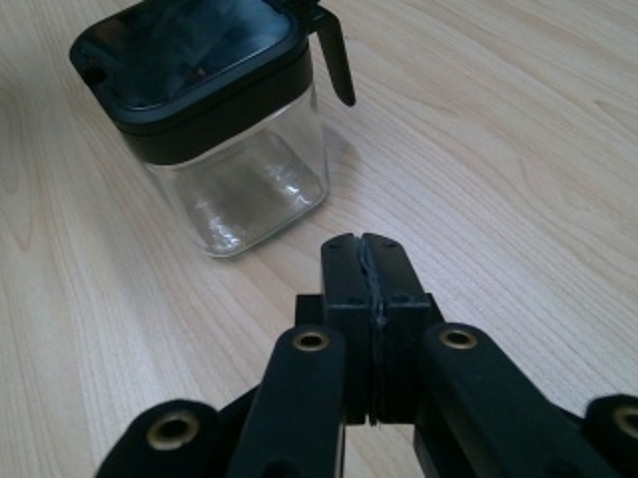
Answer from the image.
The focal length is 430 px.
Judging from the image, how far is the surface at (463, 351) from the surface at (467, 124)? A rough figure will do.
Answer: About 19 centimetres
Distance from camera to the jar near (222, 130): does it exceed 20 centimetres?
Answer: Nope
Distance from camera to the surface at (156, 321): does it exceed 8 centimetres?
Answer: Yep
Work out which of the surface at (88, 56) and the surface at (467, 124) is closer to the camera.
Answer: The surface at (88, 56)
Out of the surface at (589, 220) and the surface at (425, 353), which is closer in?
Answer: The surface at (425, 353)
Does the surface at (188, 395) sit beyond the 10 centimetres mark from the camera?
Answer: Yep
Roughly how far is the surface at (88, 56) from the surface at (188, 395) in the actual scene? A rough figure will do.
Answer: About 13 centimetres
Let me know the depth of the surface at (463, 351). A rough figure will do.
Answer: About 7 centimetres
